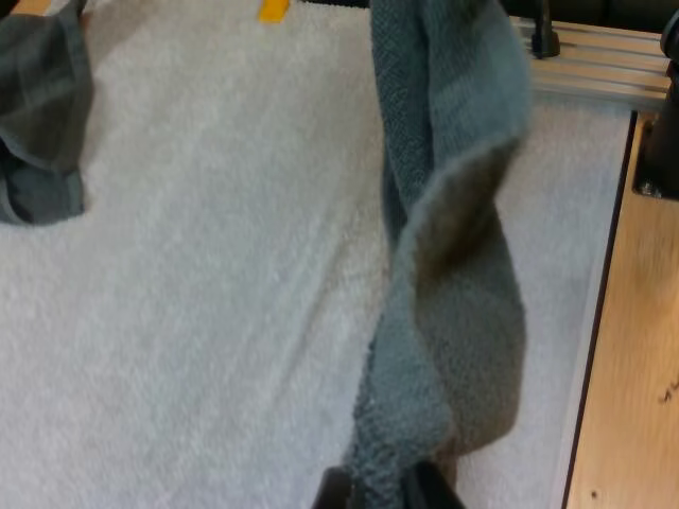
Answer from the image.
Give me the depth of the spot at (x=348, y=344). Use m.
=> 0.48 m.
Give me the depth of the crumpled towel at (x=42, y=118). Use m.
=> 0.59 m.
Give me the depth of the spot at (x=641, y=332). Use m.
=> 0.47 m.
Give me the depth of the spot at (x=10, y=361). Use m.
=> 0.49 m.
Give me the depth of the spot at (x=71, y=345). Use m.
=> 0.49 m.
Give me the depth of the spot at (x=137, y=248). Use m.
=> 0.53 m.
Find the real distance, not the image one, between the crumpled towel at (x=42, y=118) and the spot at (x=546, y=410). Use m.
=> 0.50 m.
